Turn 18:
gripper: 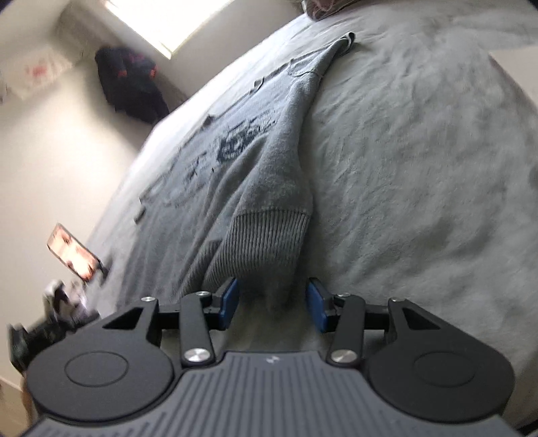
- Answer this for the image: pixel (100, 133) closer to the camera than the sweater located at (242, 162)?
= no
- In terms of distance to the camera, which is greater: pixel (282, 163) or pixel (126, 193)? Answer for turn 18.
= pixel (126, 193)
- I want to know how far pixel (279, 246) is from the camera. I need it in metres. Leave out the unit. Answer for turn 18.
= 0.164
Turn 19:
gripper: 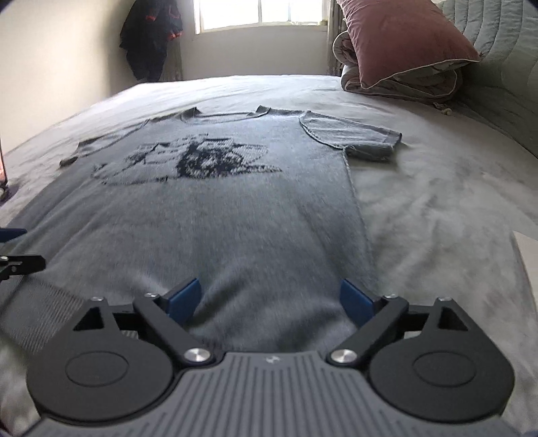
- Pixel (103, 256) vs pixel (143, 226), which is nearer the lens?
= pixel (103, 256)
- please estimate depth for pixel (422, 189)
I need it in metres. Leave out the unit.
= 0.238
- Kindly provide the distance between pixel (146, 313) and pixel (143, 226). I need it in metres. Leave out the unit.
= 0.142
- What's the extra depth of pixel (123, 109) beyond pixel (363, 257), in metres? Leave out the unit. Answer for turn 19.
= 0.590
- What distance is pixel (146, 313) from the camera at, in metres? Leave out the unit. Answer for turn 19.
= 0.071
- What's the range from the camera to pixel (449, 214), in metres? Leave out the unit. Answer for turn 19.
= 0.198
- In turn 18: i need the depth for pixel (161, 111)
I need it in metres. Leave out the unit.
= 2.223
